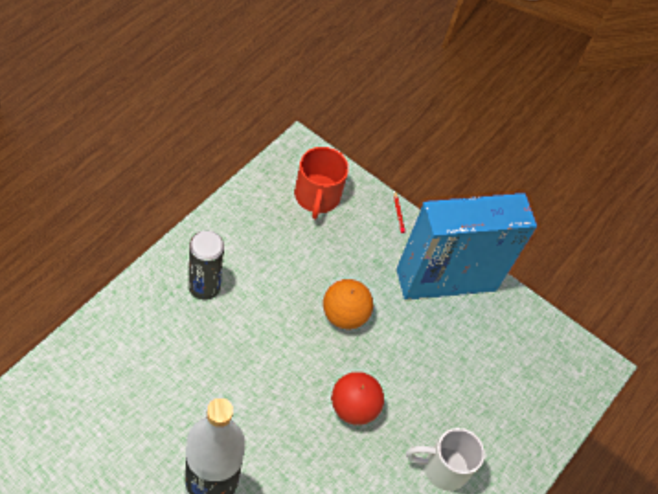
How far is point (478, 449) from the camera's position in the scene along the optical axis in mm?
1335

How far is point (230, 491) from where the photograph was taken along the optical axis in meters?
1.237

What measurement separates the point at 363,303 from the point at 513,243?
247 mm

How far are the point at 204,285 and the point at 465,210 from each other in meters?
0.416

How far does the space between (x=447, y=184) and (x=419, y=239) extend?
1.282 metres

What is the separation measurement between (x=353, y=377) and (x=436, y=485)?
0.655ft

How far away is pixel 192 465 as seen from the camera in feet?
3.792

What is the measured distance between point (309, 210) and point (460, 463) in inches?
19.50

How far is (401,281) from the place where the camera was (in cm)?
153.4

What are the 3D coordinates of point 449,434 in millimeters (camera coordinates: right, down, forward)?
(173, 271, 1341)

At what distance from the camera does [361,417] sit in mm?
1352

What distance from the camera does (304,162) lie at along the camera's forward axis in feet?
5.178

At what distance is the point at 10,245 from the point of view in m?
2.364

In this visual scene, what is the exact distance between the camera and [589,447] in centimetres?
230.8

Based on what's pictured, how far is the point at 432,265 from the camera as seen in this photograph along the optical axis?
1.441 m

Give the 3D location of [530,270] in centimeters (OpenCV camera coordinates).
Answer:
(54.7, 6.6, 256.1)

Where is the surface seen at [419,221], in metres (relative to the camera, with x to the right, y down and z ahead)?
(0.138, -0.039, 1.417)
